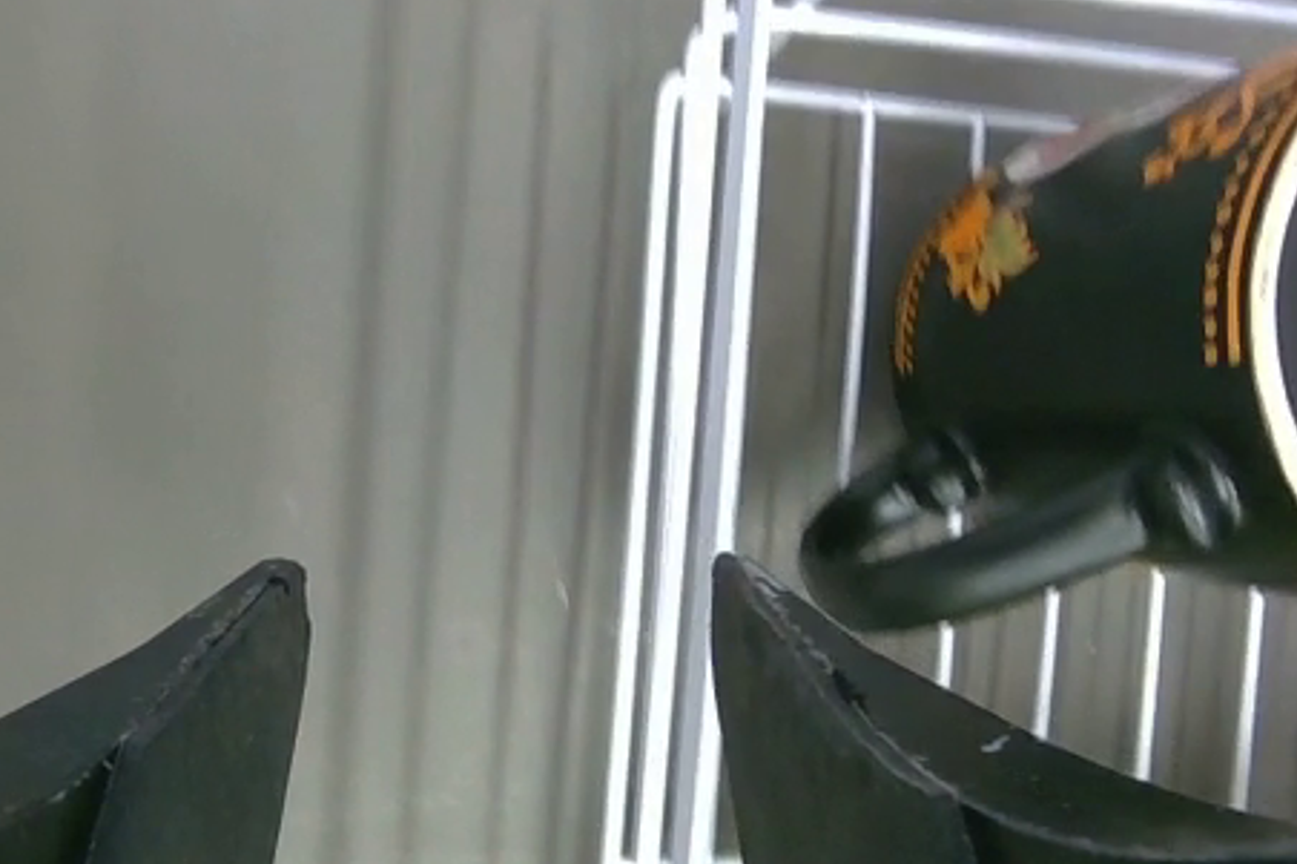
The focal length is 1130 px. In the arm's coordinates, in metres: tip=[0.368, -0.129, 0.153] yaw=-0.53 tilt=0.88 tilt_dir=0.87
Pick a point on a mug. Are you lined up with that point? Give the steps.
Mug: pixel (1149, 337)
Where the gripper would land if lowered straight down: (408, 514)
Error right in the image ≈ 0.117 m
Error up in the image ≈ 0.036 m
Image right, in the arm's axes = (cos(yaw), sin(yaw)) = (cos(-0.53), sin(-0.53)) = (0.863, -0.506)
Image up, in the arm's axes = (-sin(yaw), cos(yaw)) = (0.506, 0.863)
Move = error right * image right + error up * image up = 0.117 * (0.863, -0.506) + 0.036 * (0.506, 0.863) = (0.119, -0.028) m
Goal = tip + move = (0.368, -0.129) + (0.119, -0.028) = (0.487, -0.157) m
Distance to move = sqrt(0.119^2 + (-0.028)^2) = 0.122 m
Lined up (within 0.02 m)? 0.122 >= 0.02, so no
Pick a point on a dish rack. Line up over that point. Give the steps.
Dish rack: pixel (977, 78)
Where the gripper would land if lowered straight down: (408, 514)
Error right in the image ≈ 0.152 m
Error up in the image ≈ 0.114 m
Image right, in the arm's axes = (cos(yaw), sin(yaw)) = (cos(-0.53), sin(-0.53)) = (0.863, -0.506)
Image up, in the arm's axes = (-sin(yaw), cos(yaw)) = (0.506, 0.863)
Move = error right * image right + error up * image up = 0.152 * (0.863, -0.506) + 0.114 * (0.506, 0.863) = (0.189, 0.021) m
Goal = tip + move = (0.368, -0.129) + (0.189, 0.021) = (0.557, -0.108) m
Distance to move = sqrt(0.189^2 + 0.021^2) = 0.190 m
Lined up to begin with (within 0.02 m)? 0.190 >= 0.02, so no
